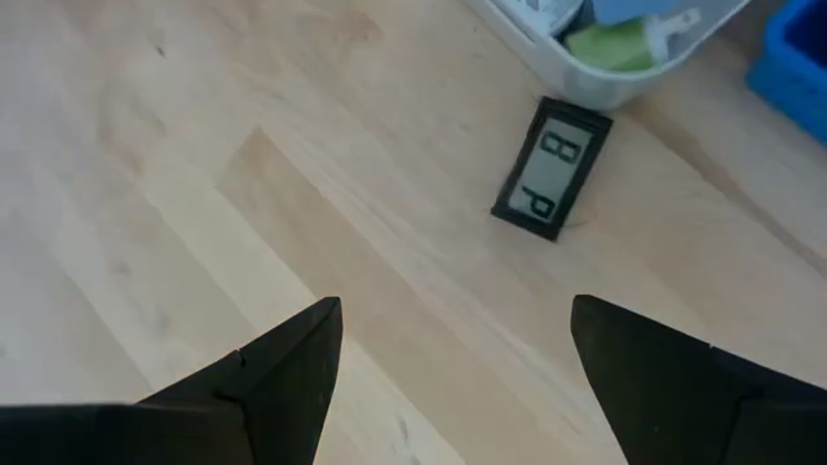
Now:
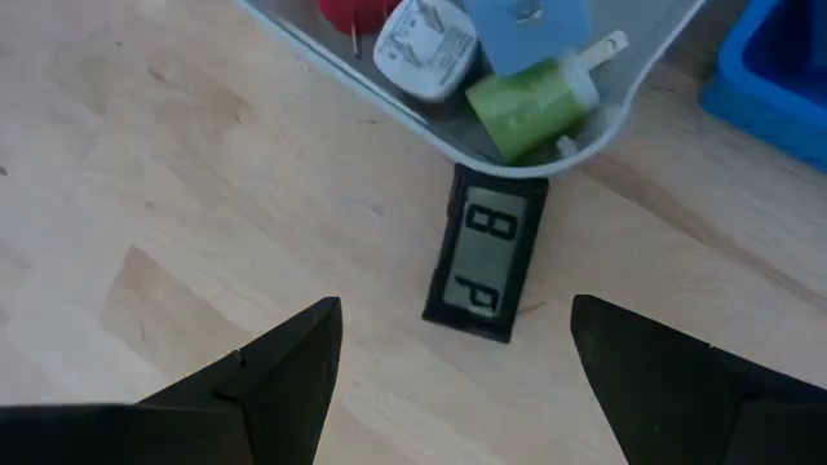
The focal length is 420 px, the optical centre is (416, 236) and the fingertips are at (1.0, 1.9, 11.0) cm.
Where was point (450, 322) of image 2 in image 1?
[511, 219]
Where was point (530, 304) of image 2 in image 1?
[574, 222]
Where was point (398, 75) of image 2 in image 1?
[521, 12]
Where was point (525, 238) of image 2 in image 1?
[584, 164]
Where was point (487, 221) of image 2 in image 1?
[557, 146]
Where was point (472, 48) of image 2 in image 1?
[580, 3]
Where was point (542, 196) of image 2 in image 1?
[604, 133]
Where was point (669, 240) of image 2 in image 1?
[697, 188]
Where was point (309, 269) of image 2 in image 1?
[400, 165]
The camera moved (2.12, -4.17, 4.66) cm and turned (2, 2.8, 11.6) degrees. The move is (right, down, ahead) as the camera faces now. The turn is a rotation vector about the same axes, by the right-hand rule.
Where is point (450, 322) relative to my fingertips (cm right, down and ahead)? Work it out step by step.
Same point in image 1: (511, 219)
Lens distortion: small
With the camera's turn undone = (511, 219) rotated by (-2, -2.8, -11.6) degrees = (486, 217)
Shift in y = 217 - 322 = -105 px
Pixels from centre = 217 - 236 = -19 px
Depth = (focal length * move down - pixels from centre * move ahead) / shift = (420 * (-4.17) - (-19) * 4.66) / (-105) = (-1751.4 - (-88.54)) / (-105) = -1662.86 / (-105) = 15.8 cm
Right of the camera = (x - centre x) * depth / focal length = (450 - 416) * 15.8 / 420 = 1.3 cm
Down from the camera = (y - centre y) * depth / focal length = (322 - 236) * 15.8 / 420 = 3.2 cm
From the fingertips = (right, down, depth) - fingertips = (1.3, 3.2, 15.8) - (1.0, 1.9, 11.0) = (0.3, 1.3, 4.8) cm
Between the fingers? no
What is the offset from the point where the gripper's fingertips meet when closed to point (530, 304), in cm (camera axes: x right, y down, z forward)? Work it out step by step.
Same point in image 1: (574, 222)
Lens distortion: small
With the camera's turn undone = (574, 222) rotated by (-2, -2.8, -11.6) degrees = (546, 208)
Shift in y = 208 - 304 = -96 px
Pixels from centre = 208 - 236 = -28 px
Depth = (focal length * move down - pixels from centre * move ahead) / shift = (420 * (-4.17) - (-28) * 4.66) / (-96) = (-1751.4 - (-130.48)) / (-96) = -1620.92 / (-96) = 16.9 cm
Right of the camera = (x - centre x) * depth / focal length = (530 - 416) * 16.9 / 420 = 4.6 cm
Down from the camera = (y - centre y) * depth / focal length = (304 - 236) * 16.9 / 420 = 2.7 cm
From the fingertips = (right, down, depth) - fingertips = (4.6, 2.7, 16.9) - (1.0, 1.9, 11.0) = (3.6, 0.8, 5.9) cm
Between the fingers? no
